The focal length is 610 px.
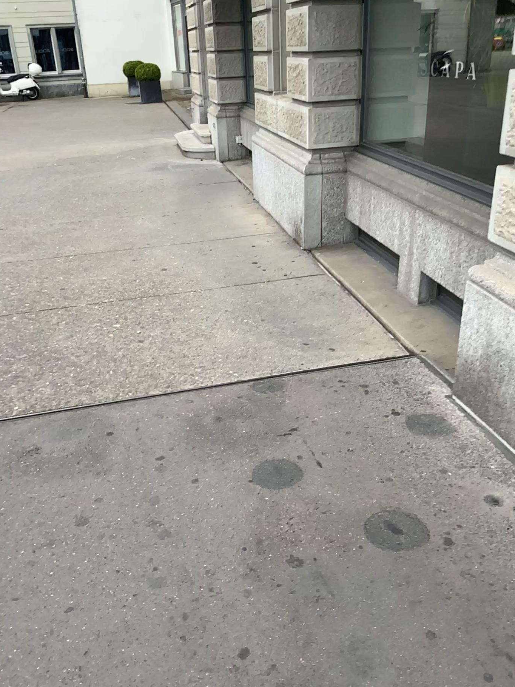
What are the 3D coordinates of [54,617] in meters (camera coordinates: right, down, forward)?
(-0.56, 0.75, 1.66)

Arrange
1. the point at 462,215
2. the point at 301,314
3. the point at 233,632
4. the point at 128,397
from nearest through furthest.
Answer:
the point at 233,632, the point at 128,397, the point at 462,215, the point at 301,314

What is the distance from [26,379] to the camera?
10.0ft

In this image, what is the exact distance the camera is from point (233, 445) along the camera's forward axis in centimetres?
238

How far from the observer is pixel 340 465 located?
2216 mm

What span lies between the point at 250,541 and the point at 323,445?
578 millimetres

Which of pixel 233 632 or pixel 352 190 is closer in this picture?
pixel 233 632

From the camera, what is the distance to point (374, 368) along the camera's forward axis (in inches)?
114

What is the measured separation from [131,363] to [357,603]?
185 cm

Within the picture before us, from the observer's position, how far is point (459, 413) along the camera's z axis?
246 cm

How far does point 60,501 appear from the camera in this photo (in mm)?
2136

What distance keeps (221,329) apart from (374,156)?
1792 millimetres

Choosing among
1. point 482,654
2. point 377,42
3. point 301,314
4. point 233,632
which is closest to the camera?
point 482,654

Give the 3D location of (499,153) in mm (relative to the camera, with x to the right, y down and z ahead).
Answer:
(907, -713, 2274)

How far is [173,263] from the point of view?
14.6ft

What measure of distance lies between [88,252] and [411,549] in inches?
145

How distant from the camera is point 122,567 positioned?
1819 mm

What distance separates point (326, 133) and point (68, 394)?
8.88 ft

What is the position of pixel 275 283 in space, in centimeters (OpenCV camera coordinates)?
(12, -39, 397)

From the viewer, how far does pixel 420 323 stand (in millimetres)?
3311

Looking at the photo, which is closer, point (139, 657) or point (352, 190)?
point (139, 657)

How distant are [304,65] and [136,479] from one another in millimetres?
3270
